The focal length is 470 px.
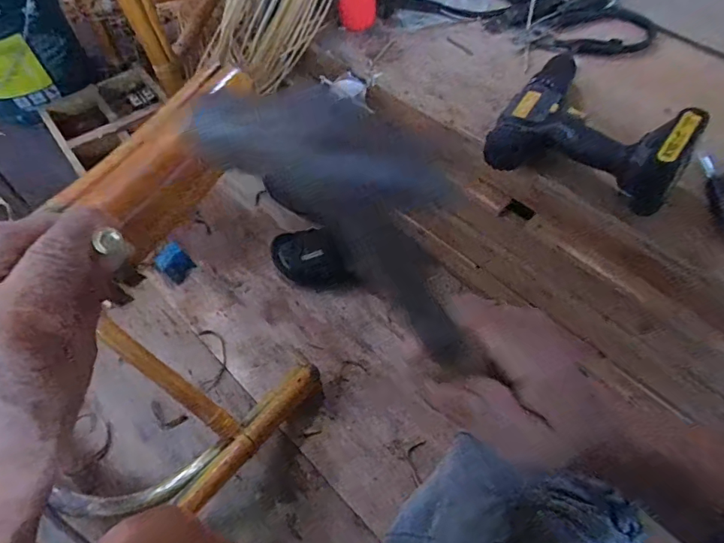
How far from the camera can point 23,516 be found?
0.614 feet

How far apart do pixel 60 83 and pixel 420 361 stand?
1009 mm

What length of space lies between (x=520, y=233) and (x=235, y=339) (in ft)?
1.644

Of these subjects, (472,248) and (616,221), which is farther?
(472,248)

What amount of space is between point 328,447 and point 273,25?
0.642 m

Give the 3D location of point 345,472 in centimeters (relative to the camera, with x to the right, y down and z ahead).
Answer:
(-2.5, 30.2, 70.2)

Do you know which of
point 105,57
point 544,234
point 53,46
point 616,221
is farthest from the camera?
point 105,57

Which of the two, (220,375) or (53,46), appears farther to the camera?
(53,46)

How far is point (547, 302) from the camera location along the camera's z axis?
2.269ft

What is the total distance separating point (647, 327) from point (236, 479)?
609 mm

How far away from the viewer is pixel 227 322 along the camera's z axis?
2.701ft

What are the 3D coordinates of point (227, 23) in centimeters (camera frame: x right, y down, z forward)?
(-20.7, -38.0, 71.2)

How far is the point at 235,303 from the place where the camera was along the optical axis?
2.754 ft

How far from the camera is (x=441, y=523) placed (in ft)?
1.338

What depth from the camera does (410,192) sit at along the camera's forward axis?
0.752m

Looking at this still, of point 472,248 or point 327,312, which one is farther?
point 327,312

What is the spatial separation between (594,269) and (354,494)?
1.509 feet

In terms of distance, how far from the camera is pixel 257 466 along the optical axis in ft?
2.292

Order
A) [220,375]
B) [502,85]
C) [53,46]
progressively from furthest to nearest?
[53,46] → [220,375] → [502,85]

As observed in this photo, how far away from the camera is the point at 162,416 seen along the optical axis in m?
0.736

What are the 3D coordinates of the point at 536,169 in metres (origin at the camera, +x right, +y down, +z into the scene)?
(0.222, -0.130, 0.594)

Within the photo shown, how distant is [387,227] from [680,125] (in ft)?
1.479

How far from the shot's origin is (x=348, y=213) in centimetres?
84.9
